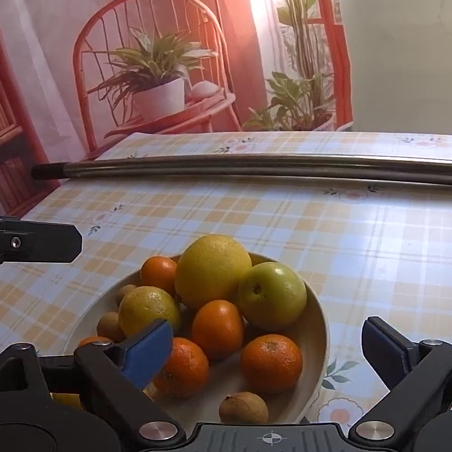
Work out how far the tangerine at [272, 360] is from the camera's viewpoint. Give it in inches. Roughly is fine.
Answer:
It's 8 inches away.
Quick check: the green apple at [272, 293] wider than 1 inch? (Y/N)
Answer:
Y
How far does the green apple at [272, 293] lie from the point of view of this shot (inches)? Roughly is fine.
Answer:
Estimated at 9 inches.
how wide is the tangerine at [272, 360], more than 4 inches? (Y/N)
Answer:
N
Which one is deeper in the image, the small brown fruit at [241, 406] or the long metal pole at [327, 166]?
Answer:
The long metal pole sits farther back.
